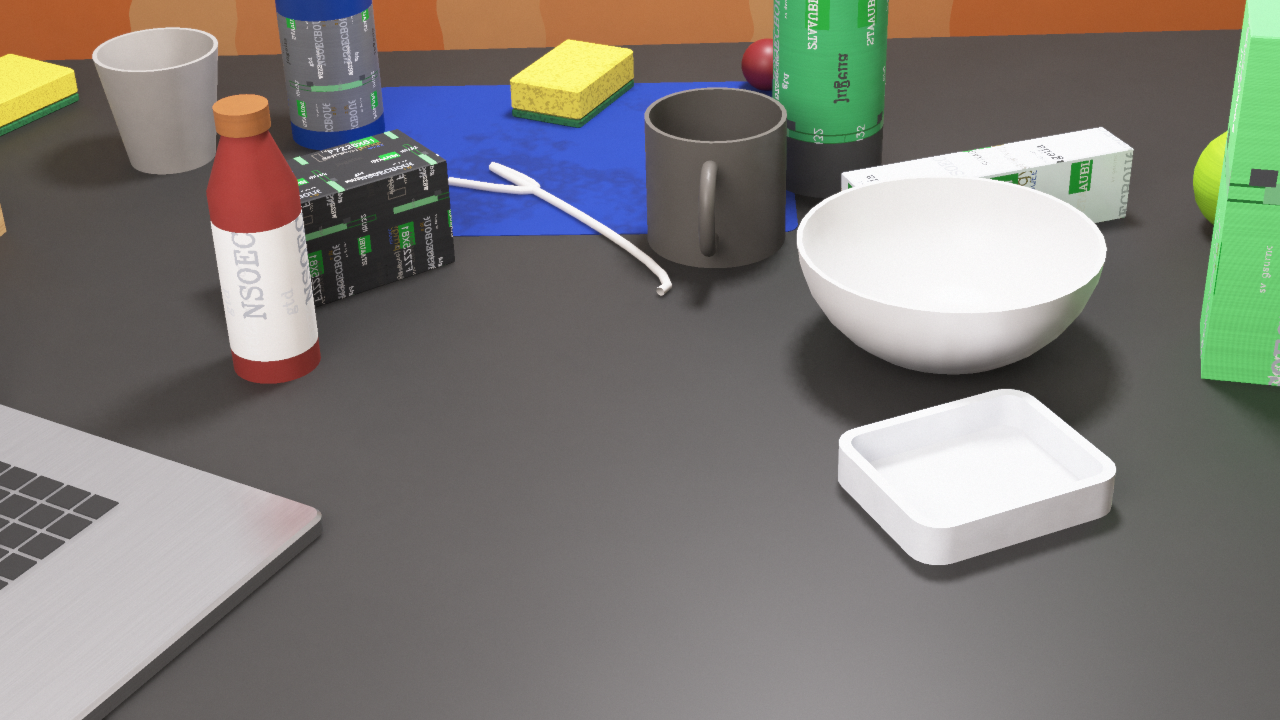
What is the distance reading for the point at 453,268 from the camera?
3.917 feet

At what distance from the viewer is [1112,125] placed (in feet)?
4.47

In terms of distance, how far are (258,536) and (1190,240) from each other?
2.074 ft

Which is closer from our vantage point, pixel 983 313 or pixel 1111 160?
pixel 983 313

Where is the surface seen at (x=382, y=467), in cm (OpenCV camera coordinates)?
(-13.8, 5.7, 99.6)

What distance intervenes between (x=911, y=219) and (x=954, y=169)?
0.06 metres

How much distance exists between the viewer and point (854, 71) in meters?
1.22

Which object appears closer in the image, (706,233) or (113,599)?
(113,599)

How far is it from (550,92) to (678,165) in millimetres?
252

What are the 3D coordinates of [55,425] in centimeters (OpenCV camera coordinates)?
(-32.0, 3.6, 101.9)

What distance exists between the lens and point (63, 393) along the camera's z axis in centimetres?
107.2

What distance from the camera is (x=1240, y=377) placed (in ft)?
3.43

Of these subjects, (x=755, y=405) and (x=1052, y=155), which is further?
(x=1052, y=155)

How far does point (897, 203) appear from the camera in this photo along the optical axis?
1.14 metres

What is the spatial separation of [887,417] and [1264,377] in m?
0.21

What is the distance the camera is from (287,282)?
1049 millimetres

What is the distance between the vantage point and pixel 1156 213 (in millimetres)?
1235
